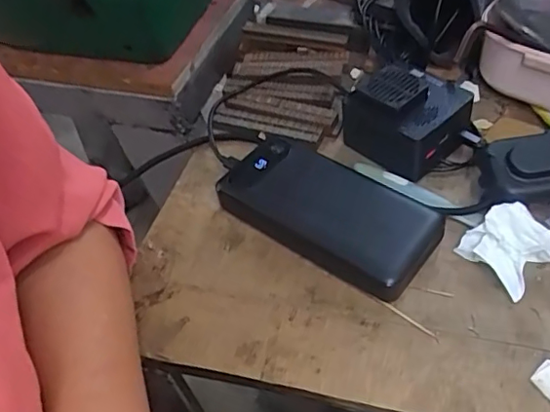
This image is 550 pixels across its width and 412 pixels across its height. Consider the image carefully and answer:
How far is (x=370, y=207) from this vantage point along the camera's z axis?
37.5 cm

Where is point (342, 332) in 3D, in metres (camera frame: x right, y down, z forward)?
(0.043, 0.080, 0.346)

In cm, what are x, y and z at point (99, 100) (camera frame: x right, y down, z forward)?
(-19.4, -11.8, 64.9)

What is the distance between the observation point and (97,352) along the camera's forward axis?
0.272 meters

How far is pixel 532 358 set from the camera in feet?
1.036

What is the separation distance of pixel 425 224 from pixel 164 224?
0.193 m

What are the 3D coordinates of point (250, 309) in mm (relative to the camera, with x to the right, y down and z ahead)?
(-15, 68, 367)

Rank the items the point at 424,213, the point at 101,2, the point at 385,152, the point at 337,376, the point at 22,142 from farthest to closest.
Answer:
the point at 101,2
the point at 385,152
the point at 424,213
the point at 337,376
the point at 22,142

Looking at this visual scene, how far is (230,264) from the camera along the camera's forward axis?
391 mm

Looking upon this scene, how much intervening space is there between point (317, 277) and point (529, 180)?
0.156m

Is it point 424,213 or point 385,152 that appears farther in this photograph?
point 385,152

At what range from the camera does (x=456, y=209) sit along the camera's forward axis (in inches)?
15.05

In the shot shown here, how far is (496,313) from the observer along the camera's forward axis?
0.337 meters

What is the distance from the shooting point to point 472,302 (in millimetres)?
344

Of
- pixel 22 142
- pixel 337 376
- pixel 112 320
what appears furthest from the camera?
pixel 337 376

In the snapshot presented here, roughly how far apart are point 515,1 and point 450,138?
124 millimetres

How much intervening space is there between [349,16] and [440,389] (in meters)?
0.358

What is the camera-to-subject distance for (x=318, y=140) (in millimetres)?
466

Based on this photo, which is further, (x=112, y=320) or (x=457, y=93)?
(x=457, y=93)

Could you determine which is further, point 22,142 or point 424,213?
point 424,213

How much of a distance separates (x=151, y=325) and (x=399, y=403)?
0.166 metres

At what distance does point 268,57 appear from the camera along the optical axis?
53.1 centimetres

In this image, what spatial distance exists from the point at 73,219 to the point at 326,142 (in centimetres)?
22.7
